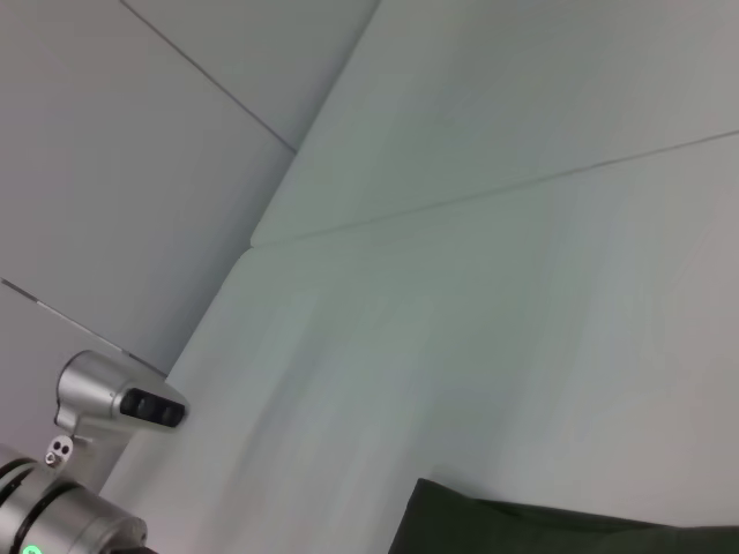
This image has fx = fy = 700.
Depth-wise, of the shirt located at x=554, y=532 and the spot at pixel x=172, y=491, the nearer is the shirt located at x=554, y=532.
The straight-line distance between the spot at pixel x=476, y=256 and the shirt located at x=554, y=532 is 262 mm.
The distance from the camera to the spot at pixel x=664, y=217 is 454 mm.
